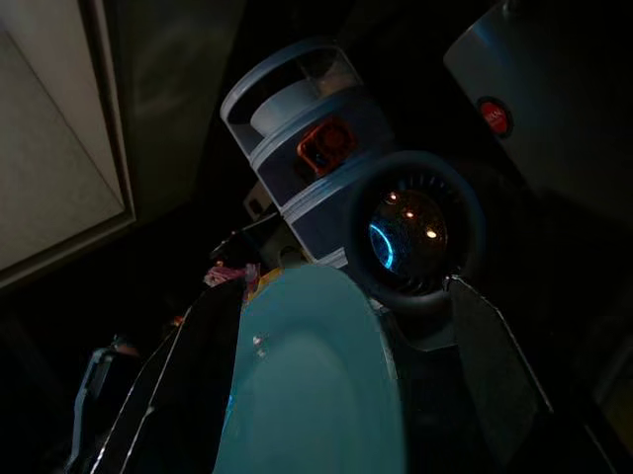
Input: is the little round red badge at x=494, y=116 further away than 0.7 meters from cam
Write 1 for yes and 0 for no.
Output: 0
Input: Point x=421, y=302 or point x=346, y=365: which one is farther away from the camera? Use a full sentence.
Output: Checking point x=421, y=302 against point x=346, y=365, the farther from the camera turns out to be point x=421, y=302.
Input: Which is at less depth: the dark machine at x=555, y=110 or point x=193, y=313? Use a full sentence.
Output: In the depth comparison of the dark machine at x=555, y=110 and point x=193, y=313, the closer one is point x=193, y=313.
Input: Estimate depth: point x=357, y=312. Roughly is fine. Use a full sentence.
Output: Point x=357, y=312 appears at a camera distance of 0.17 meters.
Input: What's the depth of point x=477, y=347 in this frame? Roughly is fine. Use a full sentence.
Output: The z-distance from the camera to point x=477, y=347 is 0.09 meters.
Input: In this picture, how far from the camera is point x=374, y=324? Roughly is fine. Use a full sentence.
Output: In camera coordinates, point x=374, y=324 has a depth of 0.16 meters.
Input: Find the distance between point x=256, y=253 and the camera. Roughly is fine. Use a full sentence.
Output: The distance between the lens and point x=256, y=253 is 0.98 meters.
